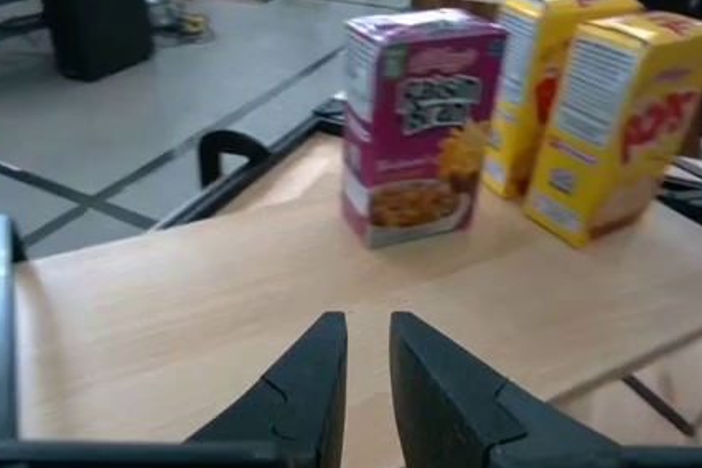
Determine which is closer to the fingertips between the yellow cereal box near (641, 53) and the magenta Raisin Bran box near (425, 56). I'd say the magenta Raisin Bran box.
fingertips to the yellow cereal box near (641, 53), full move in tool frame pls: It's 0.142 m right, 0.055 m up and 0.176 m forward in the gripper's frame.
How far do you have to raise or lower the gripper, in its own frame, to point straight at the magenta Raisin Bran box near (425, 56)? It's 0.053 m up.
